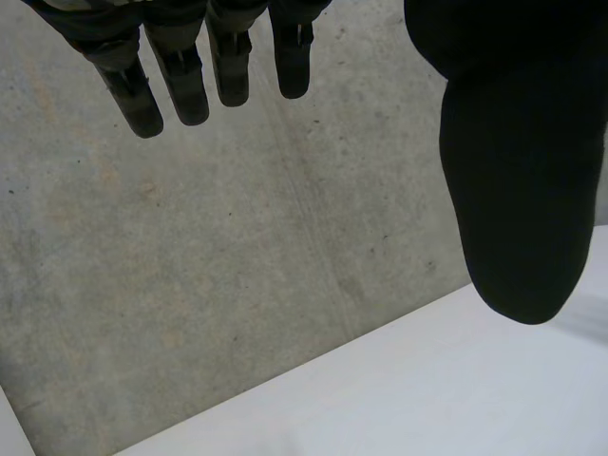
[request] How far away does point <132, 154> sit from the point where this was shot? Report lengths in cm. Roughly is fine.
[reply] 63 centimeters
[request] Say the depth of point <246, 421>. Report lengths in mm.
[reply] 611 millimeters
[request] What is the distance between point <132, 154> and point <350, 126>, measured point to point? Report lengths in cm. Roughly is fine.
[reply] 40 centimeters
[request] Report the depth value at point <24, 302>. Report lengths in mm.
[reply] 598 millimeters
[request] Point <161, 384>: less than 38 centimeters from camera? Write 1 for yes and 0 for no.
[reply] 0
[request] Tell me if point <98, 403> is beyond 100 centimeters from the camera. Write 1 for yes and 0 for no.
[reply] 0
